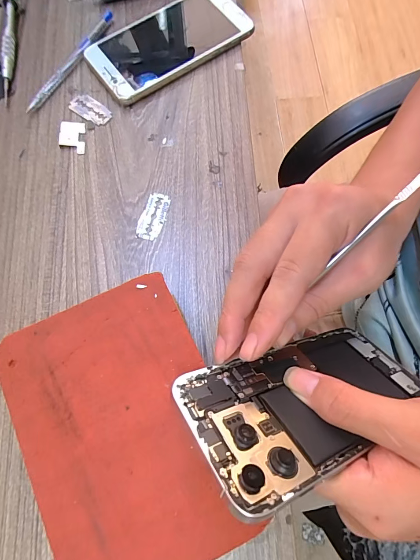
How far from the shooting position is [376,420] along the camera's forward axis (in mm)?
151

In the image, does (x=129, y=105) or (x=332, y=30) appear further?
(x=332, y=30)

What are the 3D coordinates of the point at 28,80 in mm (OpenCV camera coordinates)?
(-176, -192, 316)

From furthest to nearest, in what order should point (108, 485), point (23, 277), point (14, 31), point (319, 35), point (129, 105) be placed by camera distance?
point (319, 35)
point (14, 31)
point (129, 105)
point (23, 277)
point (108, 485)

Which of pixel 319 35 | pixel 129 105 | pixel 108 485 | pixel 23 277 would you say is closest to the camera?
pixel 108 485

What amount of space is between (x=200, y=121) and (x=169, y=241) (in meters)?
0.121

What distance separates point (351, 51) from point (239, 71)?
132.9 cm

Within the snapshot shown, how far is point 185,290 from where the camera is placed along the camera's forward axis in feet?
0.809

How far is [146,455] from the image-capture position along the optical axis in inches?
6.79

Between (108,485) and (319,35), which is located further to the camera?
(319,35)

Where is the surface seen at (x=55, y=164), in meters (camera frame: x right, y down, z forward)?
(-0.137, -0.101, 0.285)

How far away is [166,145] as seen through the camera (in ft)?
0.950

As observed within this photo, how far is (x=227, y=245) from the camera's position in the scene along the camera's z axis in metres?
0.258

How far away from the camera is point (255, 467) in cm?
13.6

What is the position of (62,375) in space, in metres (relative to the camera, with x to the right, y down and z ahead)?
(-0.089, 0.058, 0.186)

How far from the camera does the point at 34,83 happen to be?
1.035 feet

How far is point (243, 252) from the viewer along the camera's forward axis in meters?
0.192

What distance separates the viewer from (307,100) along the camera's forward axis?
1254 millimetres

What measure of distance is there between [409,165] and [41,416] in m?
0.330

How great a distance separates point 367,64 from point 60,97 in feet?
4.737

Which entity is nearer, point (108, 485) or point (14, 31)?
point (108, 485)

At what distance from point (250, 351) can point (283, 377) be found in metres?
0.033
